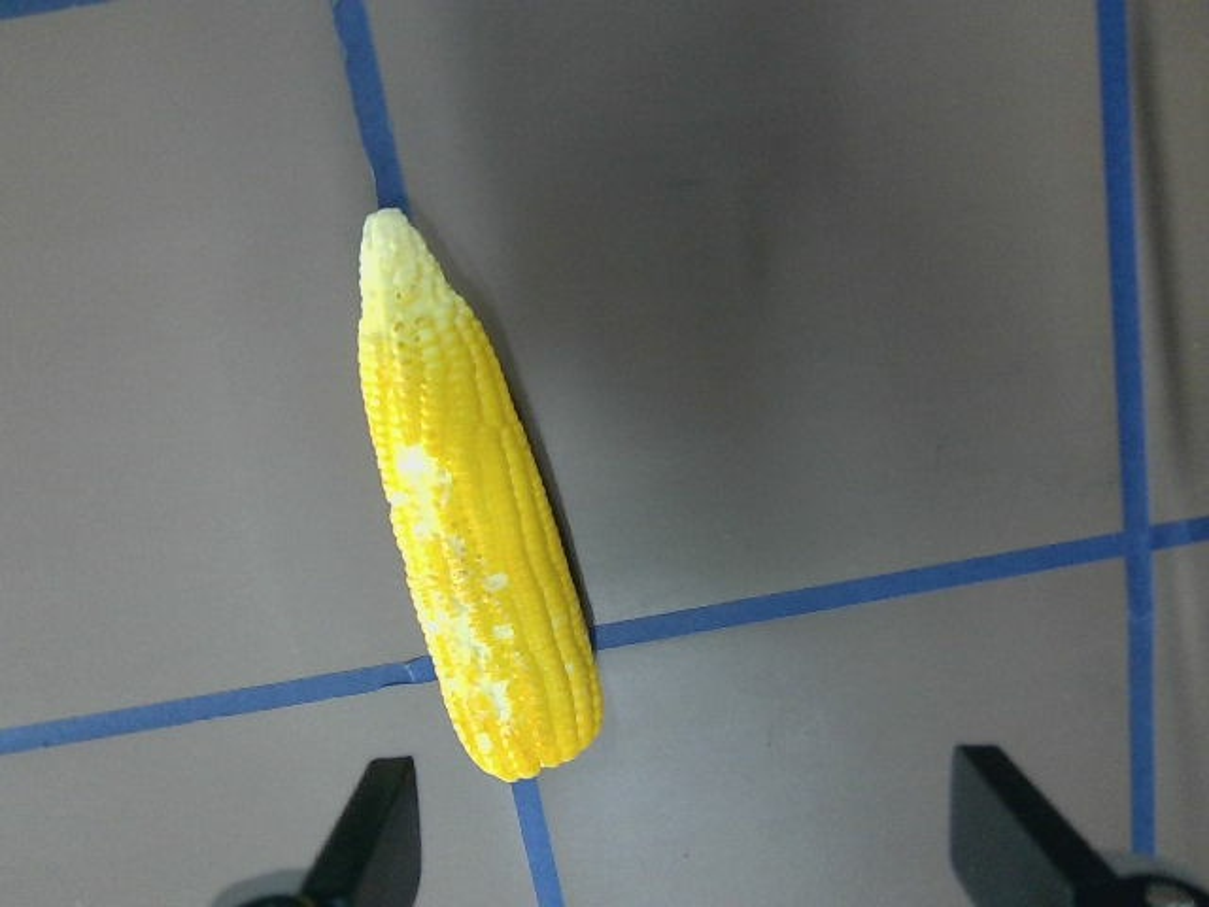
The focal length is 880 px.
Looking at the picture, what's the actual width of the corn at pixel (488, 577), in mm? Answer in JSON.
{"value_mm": 47}
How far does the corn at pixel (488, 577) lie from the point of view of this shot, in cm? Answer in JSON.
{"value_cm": 26.8}
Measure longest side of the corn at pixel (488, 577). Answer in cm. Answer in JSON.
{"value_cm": 18.2}
